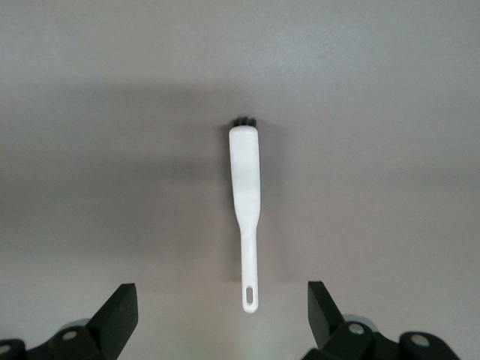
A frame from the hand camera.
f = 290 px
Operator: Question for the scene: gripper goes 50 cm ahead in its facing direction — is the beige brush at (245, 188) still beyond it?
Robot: no
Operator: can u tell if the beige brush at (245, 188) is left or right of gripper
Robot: Going by the photo, right.
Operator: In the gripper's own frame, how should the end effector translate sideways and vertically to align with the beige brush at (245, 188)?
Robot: Go 1.8 cm to the right and 2.1 cm up.
